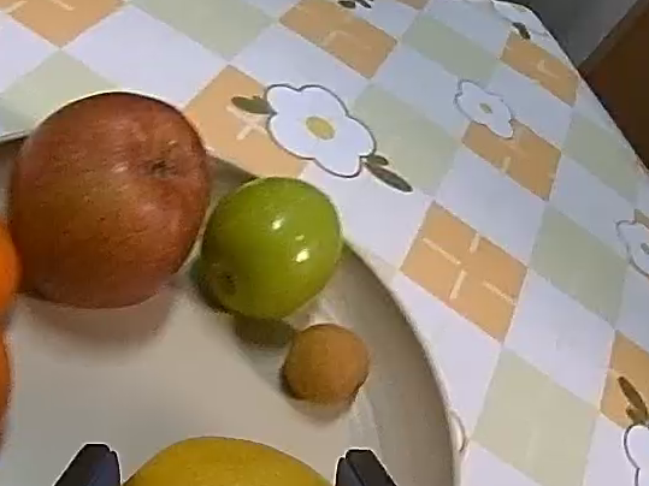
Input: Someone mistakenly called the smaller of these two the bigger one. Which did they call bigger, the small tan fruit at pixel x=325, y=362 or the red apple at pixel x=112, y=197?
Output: the small tan fruit
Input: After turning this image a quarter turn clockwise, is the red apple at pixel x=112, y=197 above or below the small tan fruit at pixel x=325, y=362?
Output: above
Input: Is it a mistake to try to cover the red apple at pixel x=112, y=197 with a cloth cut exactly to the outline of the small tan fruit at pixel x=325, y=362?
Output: yes
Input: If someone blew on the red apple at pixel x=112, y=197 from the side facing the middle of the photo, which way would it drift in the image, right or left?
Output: left
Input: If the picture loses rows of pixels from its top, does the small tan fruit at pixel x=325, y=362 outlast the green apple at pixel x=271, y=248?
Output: yes
